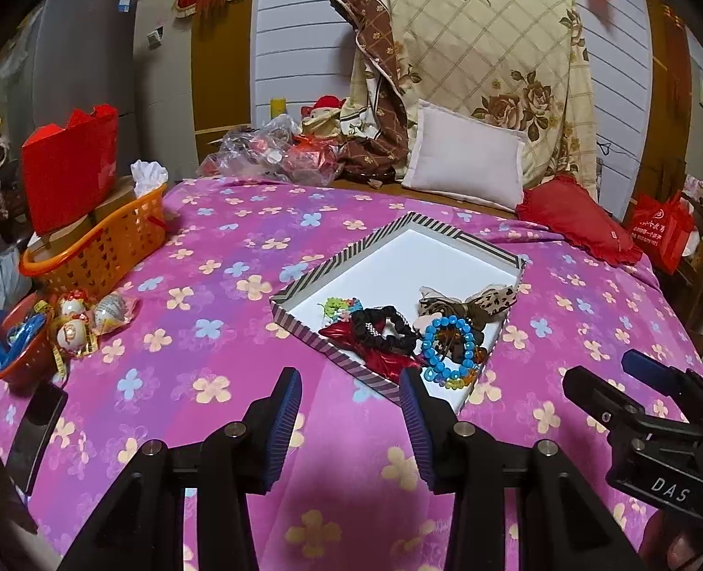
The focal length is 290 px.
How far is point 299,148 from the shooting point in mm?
848

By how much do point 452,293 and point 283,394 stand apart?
334 mm

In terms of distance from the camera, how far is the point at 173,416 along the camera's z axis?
22.0 centimetres

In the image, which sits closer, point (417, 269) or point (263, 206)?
point (417, 269)

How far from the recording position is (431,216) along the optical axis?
584 millimetres

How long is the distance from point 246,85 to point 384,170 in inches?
29.71

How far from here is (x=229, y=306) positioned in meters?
0.34

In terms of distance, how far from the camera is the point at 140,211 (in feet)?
1.29

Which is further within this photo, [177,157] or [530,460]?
[177,157]

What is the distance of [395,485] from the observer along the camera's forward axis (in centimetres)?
18.9

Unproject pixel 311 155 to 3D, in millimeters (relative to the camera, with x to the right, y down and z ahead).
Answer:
(-125, -405, 832)

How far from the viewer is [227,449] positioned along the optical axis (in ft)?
0.21

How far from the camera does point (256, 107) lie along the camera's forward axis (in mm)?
1039

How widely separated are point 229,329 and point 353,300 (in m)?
0.15

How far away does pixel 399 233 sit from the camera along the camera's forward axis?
1.648 feet

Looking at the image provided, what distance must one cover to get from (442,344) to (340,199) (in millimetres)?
464

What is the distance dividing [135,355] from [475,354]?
392 mm

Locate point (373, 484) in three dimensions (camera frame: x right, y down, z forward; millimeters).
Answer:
(17, 158, 189)

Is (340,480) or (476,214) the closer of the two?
(340,480)

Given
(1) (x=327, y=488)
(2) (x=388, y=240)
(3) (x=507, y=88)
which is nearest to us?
(1) (x=327, y=488)

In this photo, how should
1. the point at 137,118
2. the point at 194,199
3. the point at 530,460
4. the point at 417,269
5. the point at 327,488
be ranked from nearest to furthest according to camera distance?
the point at 530,460, the point at 327,488, the point at 417,269, the point at 194,199, the point at 137,118

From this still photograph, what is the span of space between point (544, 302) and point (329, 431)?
37.6 centimetres

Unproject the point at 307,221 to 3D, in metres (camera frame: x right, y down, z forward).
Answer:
(-0.084, -0.122, 0.540)
